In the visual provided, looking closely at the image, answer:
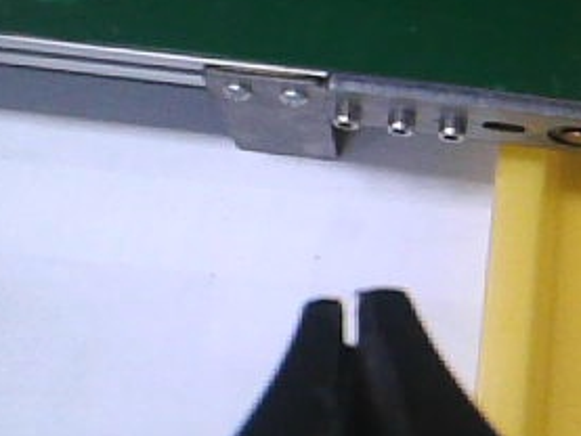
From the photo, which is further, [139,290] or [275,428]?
[139,290]

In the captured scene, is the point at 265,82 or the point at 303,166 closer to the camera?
the point at 265,82

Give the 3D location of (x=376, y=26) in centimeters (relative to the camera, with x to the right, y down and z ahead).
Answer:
(2.3, -5.1, 27.0)

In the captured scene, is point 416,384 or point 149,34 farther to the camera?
point 149,34

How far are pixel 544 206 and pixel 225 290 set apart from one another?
102mm

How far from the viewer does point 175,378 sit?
12.79 inches

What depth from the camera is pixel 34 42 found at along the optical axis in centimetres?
27.9

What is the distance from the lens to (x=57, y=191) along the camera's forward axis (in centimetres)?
34.2

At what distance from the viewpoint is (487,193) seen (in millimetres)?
330

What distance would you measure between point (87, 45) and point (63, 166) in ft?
0.248

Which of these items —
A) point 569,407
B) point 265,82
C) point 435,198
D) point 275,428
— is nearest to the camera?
point 275,428

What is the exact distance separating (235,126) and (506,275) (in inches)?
3.65

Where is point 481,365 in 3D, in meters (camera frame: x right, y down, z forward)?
(0.053, 0.040, 0.288)

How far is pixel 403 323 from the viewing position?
107 mm

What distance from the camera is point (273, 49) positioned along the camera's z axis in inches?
10.69

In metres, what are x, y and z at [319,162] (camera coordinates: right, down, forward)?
(0.010, -0.018, 0.337)

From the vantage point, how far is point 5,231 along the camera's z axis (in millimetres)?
340

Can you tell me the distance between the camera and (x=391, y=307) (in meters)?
0.112

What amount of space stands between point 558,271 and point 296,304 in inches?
3.22

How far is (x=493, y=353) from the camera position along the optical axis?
0.946 feet

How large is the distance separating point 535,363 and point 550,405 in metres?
0.023

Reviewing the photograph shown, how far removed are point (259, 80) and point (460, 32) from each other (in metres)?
0.055

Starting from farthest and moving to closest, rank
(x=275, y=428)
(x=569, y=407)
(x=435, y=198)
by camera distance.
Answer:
(x=435, y=198), (x=569, y=407), (x=275, y=428)
